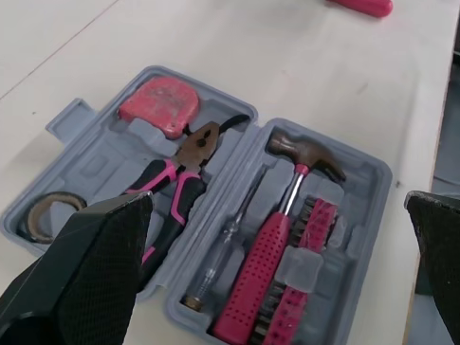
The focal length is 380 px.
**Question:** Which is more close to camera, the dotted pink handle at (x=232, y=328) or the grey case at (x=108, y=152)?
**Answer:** The dotted pink handle is closer.

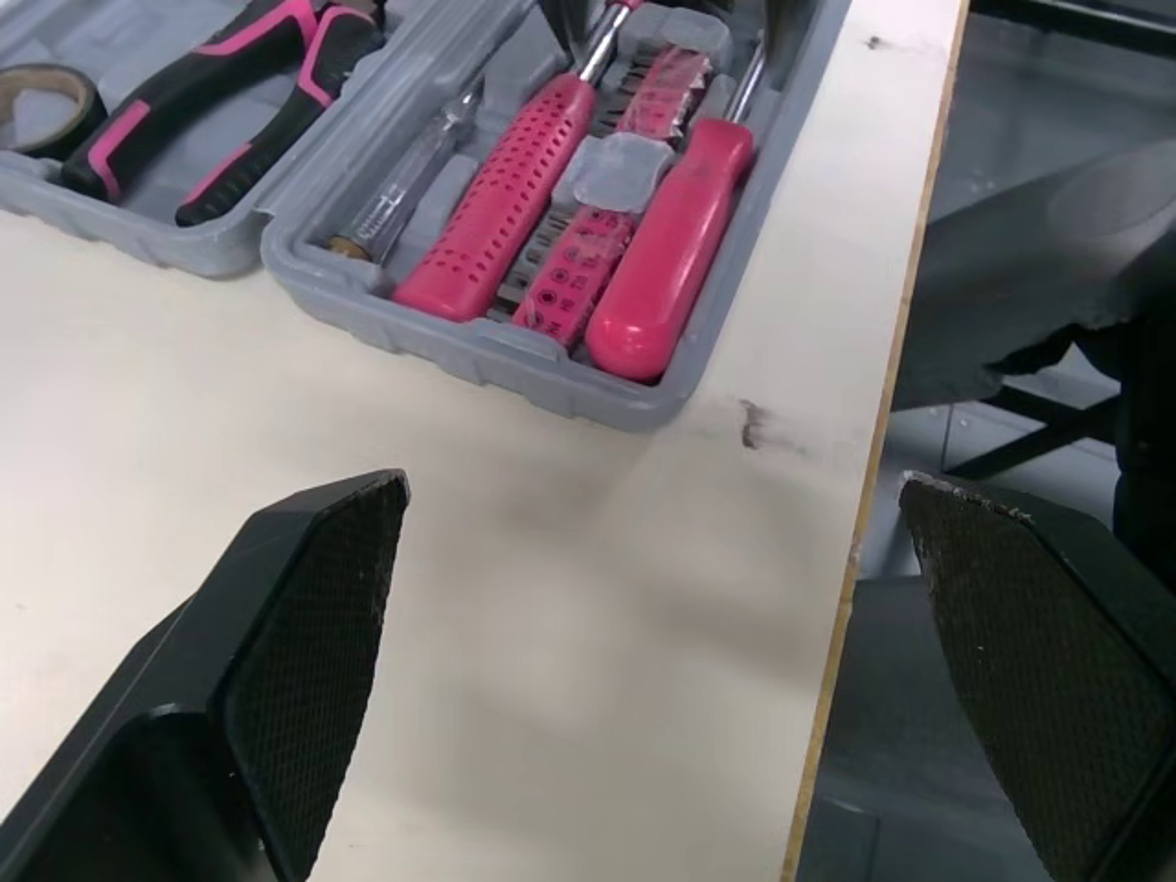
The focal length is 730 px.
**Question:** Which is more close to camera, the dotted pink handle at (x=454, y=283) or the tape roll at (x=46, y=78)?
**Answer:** The dotted pink handle is closer.

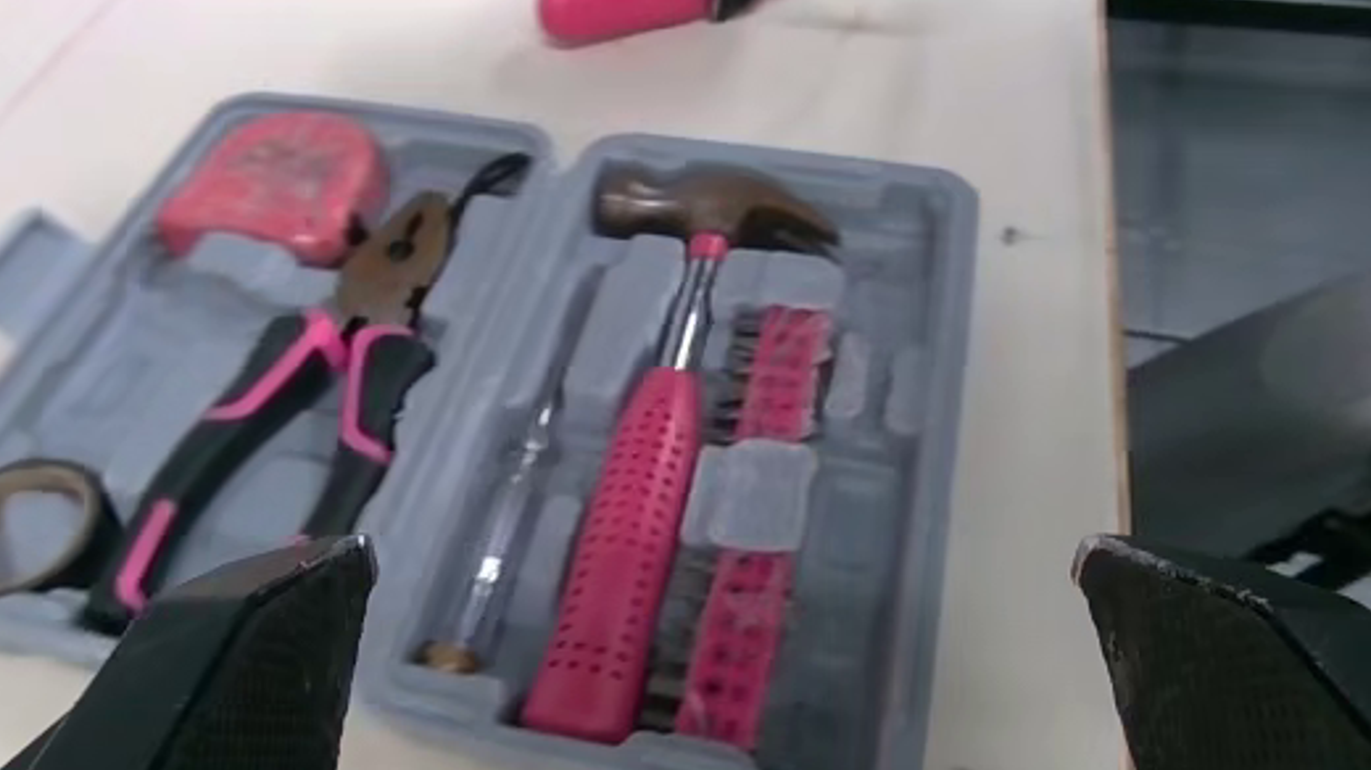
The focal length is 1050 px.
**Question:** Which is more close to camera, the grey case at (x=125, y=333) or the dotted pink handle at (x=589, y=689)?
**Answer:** The dotted pink handle is closer.

